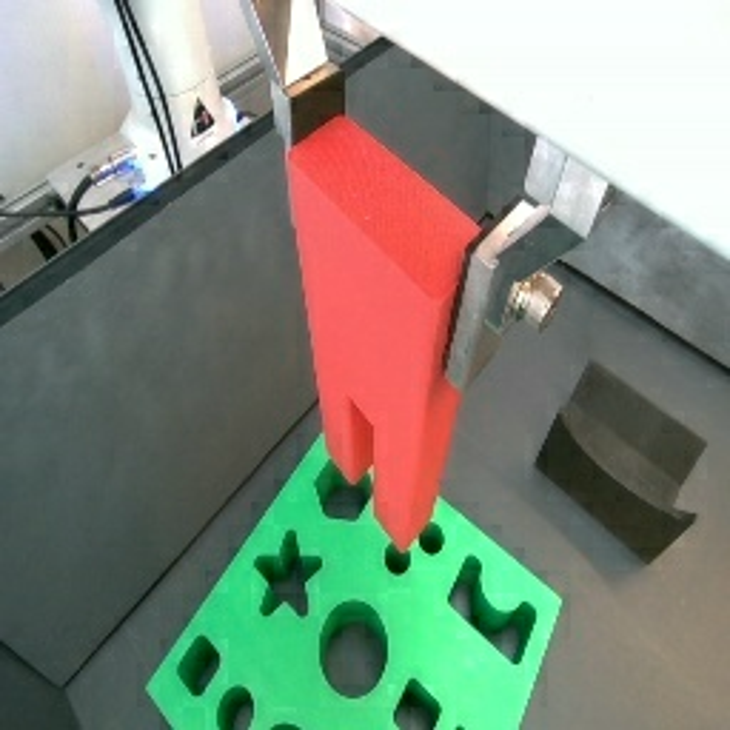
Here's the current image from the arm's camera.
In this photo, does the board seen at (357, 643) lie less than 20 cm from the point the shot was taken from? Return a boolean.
false

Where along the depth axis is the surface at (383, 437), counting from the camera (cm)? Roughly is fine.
Around 19 cm.

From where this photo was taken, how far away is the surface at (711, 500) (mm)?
Somewhere near 439 mm.

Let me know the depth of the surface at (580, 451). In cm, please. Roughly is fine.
Maybe 41 cm.

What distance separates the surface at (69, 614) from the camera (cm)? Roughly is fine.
About 37 cm.

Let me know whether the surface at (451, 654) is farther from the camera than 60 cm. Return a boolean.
false

